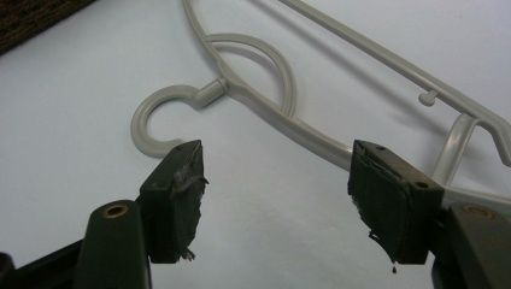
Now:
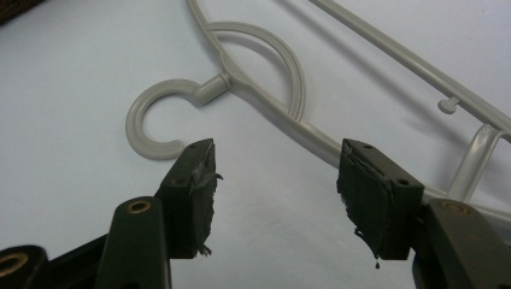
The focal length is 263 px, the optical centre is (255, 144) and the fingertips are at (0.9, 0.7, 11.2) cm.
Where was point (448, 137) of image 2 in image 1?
[430, 128]
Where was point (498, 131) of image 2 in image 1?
[474, 119]
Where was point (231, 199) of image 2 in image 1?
[226, 196]
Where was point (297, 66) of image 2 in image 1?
[288, 70]
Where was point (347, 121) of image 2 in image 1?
[337, 117]
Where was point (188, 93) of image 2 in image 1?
[188, 97]
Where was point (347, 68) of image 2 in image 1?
[335, 70]
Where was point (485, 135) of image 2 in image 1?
[462, 123]
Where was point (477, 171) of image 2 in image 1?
[457, 157]
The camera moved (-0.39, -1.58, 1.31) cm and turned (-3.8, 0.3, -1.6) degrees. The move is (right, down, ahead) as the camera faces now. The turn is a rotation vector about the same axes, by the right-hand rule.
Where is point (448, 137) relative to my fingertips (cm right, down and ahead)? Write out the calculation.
Match in image 1: (430, 128)
Lens distortion: small
With the camera's turn undone = (430, 128) rotated by (3.8, -0.3, 1.6) degrees = (430, 115)
Shift in y = 115 − 137 = -22 px
Pixels from centre = 115 − 144 = -29 px
Depth = (focal length × move down − pixels from centre × move ahead) / shift = (263 × (-1.58) − (-29) × 1.31) / (-22) = (-415.54 − (-37.99)) / (-22) = -377.55 / (-22) = 17.2 cm
Right of the camera ≈ 12.8 cm
Down from the camera ≈ -0.4 cm
Offset = (right, down, depth) − fingertips = (12.8, -0.4, 17.2) − (0.9, 0.7, 11.2) = (11.9, -1.1, 6.0) cm
Between the fingers? no
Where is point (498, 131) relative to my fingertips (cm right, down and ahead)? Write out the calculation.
Match in image 1: (474, 119)
Lens distortion: small
With the camera's turn undone = (474, 119) rotated by (3.8, -0.3, 1.6) degrees = (474, 108)
Shift in x = 474 − 498 = -24 px
Pixels from centre = 474 − 255 = 219 px
Depth = (focal length × move right − pixels from centre × move ahead) / shift = (263 × (-0.39) − 219 × 1.31) / (-24) = (-102.57 − 286.89) / (-24) = -389.46 / (-24) = 16.2 cm
Right of the camera = (x − centre x) × depth / focal length = (498 − 255) × 16.2 / 263 = 15.0 cm
Down from the camera = (y − centre y) × depth / focal length = (131 − 144) × 16.2 / 263 = -0.8 cm
Offset = (right, down, depth) − fingertips = (15.0, -0.8, 16.2) − (0.9, 0.7, 11.2) = (14.1, -1.5, 5.0) cm
Between the fingers? no
